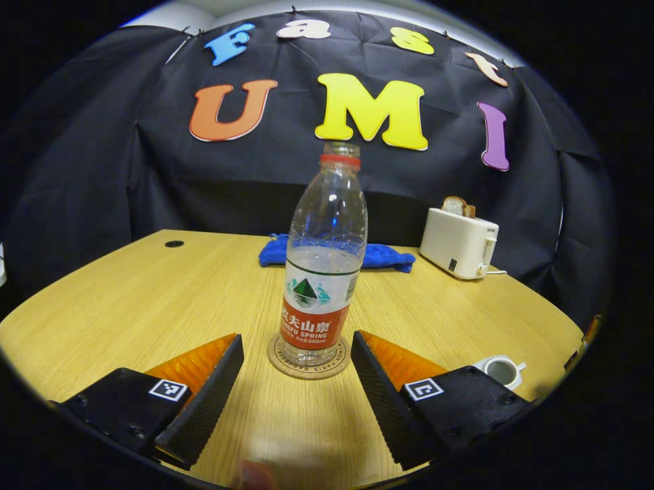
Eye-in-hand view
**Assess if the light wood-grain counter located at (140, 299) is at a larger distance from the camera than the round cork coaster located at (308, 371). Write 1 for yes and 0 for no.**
1

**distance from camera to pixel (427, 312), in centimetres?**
about 29.4 centimetres

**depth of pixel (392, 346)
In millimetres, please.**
about 119 millimetres

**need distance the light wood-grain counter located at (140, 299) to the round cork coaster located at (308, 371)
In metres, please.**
about 0.259 metres

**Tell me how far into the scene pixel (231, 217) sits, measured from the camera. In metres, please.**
about 0.580 metres

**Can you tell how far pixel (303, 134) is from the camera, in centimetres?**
about 52.5 centimetres

